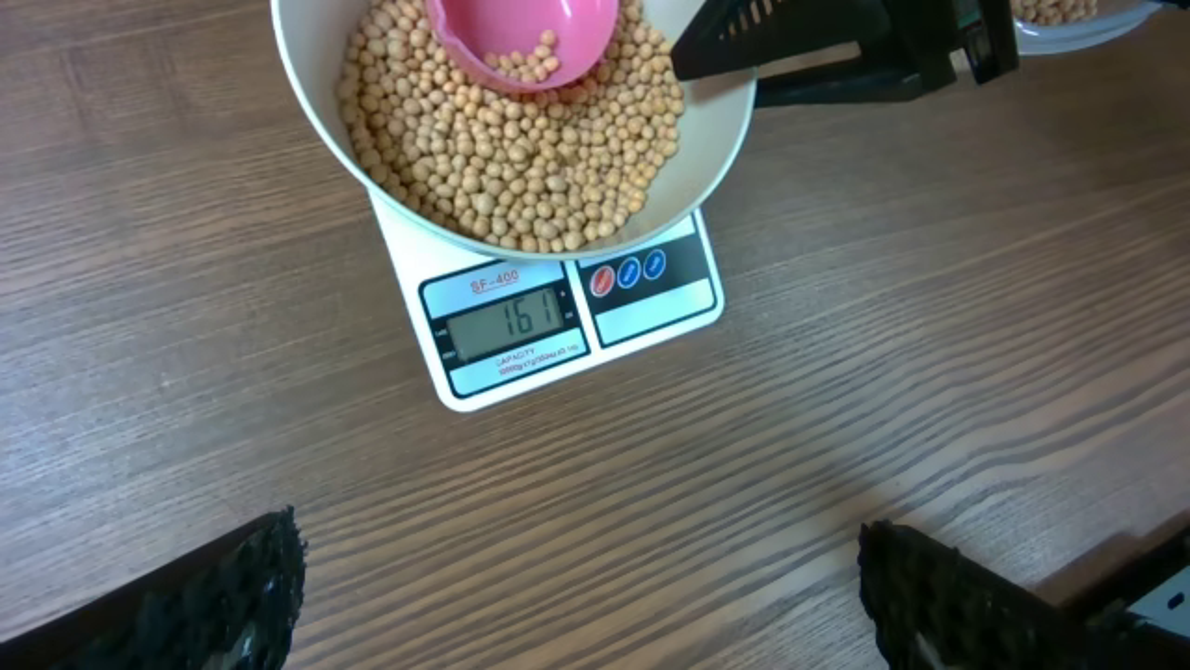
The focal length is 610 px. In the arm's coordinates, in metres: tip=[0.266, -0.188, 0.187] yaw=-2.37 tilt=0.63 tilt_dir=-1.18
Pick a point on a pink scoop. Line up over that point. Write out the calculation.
Pink scoop: at (480, 26)
Where the gripper would land: (484, 457)
Offset right in the image ≈ -0.012 m
Offset up in the image ≈ 0.182 m
Image right, in the arm's axes = (cos(yaw), sin(yaw)) = (cos(-2.37), sin(-2.37)) = (-0.717, -0.697)
Image up, in the arm's axes = (-sin(yaw), cos(yaw)) = (0.697, -0.717)
Move = offset right × image right + offset up × image up = -0.012 × (-0.717, -0.697) + 0.182 × (0.697, -0.717) = (0.135, -0.122) m
New position = tip + move = (0.266, -0.188) + (0.135, -0.122) = (0.401, -0.310) m
Distance to move = √(0.135² + (-0.122)²) = 0.182 m
Lined up to begin with (within 0.02 m)? 0.182 ≥ 0.02, so no
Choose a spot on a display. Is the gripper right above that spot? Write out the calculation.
Display: at (523, 317)
Where the gripper would land: (484, 457)
Offset right in the image ≈ 0.015 m
Offset up in the image ≈ 0.065 m
Image right, in the arm's axes = (cos(yaw), sin(yaw)) = (cos(-2.37), sin(-2.37)) = (-0.717, -0.697)
Image up, in the arm's axes = (-sin(yaw), cos(yaw)) = (0.697, -0.717)
Move = offset right × image right + offset up × image up = 0.015 × (-0.717, -0.697) + 0.065 × (0.697, -0.717) = (0.035, -0.057) m
New position = tip + move = (0.266, -0.188) + (0.035, -0.057) = (0.301, -0.245) m
Distance to move = √(0.035² + (-0.057)²) = 0.067 m
Lined up (within 0.02 m)? 0.067 ≥ 0.02, so no
